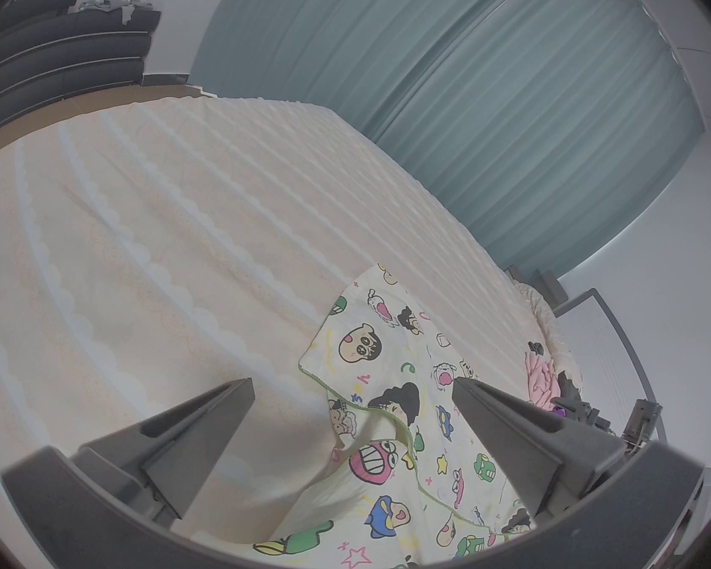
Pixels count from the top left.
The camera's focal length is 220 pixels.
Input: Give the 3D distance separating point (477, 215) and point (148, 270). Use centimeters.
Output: approximately 155.3 centimeters
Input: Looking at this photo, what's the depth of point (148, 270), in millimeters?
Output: approximately 140 millimeters
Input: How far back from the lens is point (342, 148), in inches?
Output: approximately 23.8 inches
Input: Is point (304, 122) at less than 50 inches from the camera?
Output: yep
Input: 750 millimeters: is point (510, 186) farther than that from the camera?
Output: yep
